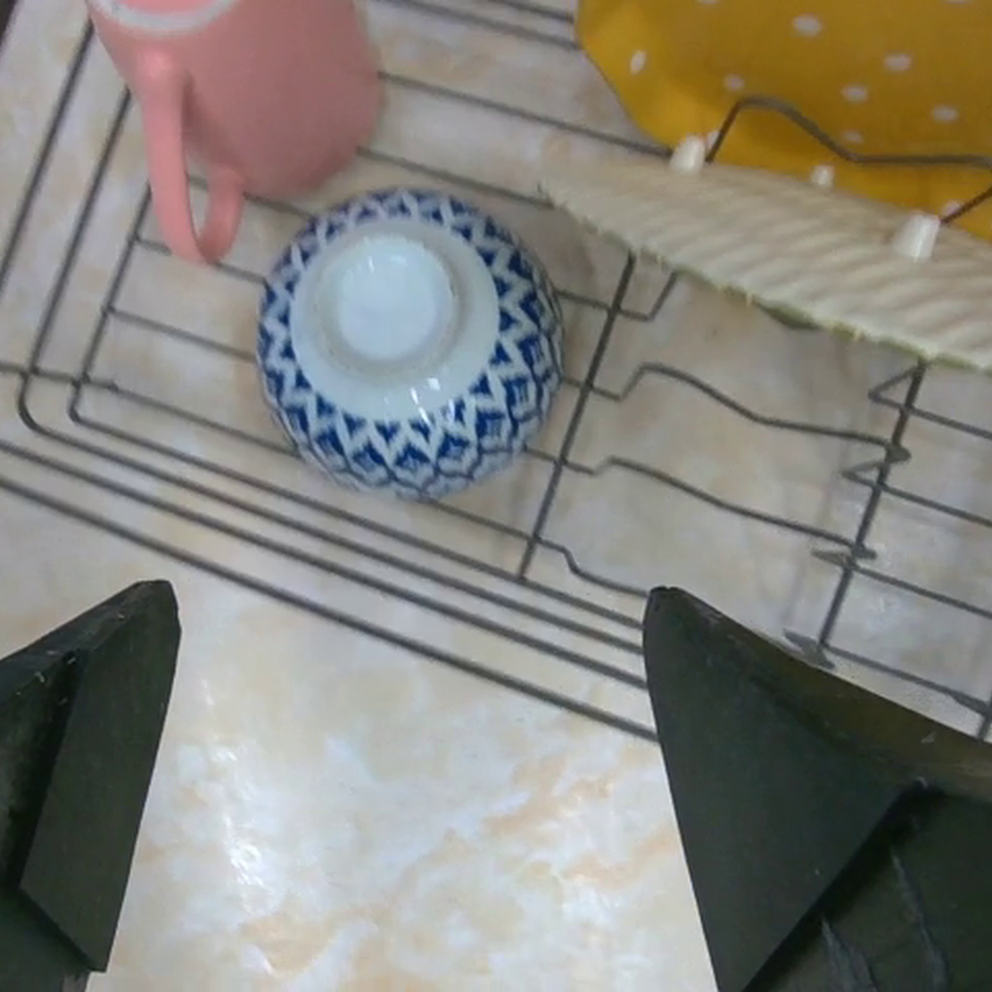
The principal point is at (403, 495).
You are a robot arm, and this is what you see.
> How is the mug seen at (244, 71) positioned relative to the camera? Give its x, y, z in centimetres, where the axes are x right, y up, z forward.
(-4.8, 12.9, 27.0)
